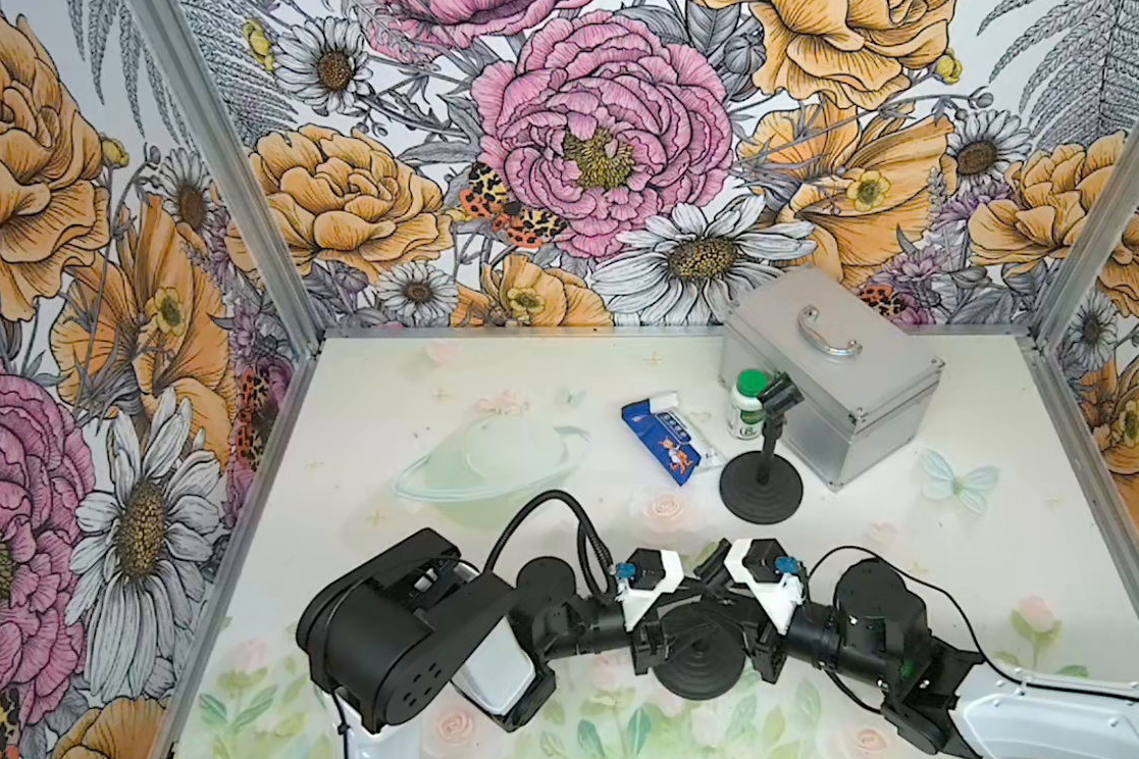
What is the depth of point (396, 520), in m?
1.019
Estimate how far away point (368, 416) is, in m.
1.138
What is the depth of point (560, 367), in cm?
120.3
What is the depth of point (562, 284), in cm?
120.7
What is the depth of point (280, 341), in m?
1.203
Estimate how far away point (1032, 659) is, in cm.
89.8
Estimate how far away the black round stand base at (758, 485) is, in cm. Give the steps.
Real span ≈ 11.2 cm
Opposite edges: (717, 485), (800, 485)
Span in the image = 800 - 717 = 83 px
Focal length ≈ 770 px
Depth = focal length × real span / span in the image = 770 × 11.2 / 83 = 103.9 cm
